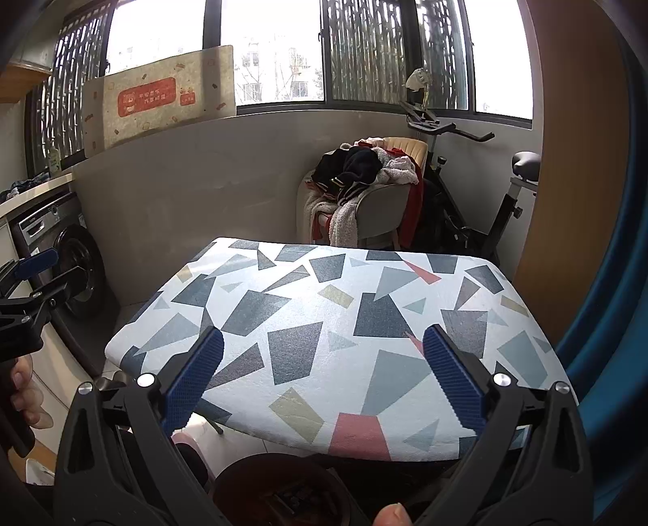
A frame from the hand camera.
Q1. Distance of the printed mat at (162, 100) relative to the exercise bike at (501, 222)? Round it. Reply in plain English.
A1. Around 189 cm, point to point.

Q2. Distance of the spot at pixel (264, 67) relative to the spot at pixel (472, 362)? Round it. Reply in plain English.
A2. Around 171 cm, point to point.

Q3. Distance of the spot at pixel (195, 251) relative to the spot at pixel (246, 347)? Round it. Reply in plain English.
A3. Around 116 cm, point to point.

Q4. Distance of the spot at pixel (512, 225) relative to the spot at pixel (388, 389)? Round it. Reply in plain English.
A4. Around 117 cm, point to point.

